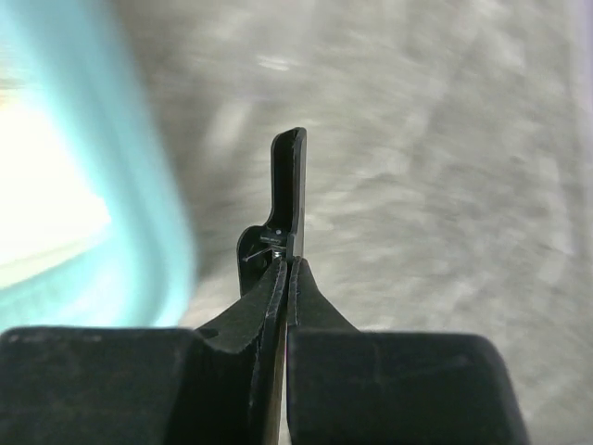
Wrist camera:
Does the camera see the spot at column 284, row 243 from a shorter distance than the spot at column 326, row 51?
Yes
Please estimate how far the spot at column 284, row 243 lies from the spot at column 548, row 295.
~33.8 cm
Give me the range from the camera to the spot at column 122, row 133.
~22.9 cm
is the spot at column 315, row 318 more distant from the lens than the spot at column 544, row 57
No
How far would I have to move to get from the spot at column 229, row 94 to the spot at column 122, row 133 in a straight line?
~12.6 cm
